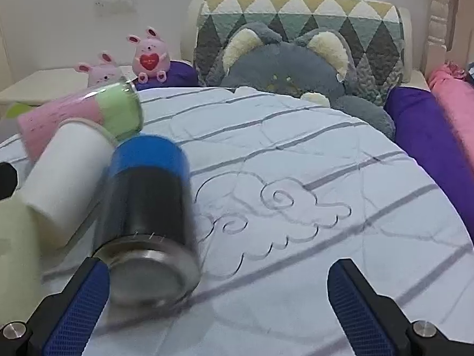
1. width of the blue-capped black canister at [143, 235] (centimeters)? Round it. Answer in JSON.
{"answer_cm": 6}
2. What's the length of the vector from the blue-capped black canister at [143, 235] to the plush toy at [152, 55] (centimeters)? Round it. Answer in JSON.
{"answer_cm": 84}
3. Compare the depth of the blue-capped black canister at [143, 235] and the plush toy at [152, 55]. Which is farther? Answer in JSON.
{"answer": "plush toy"}
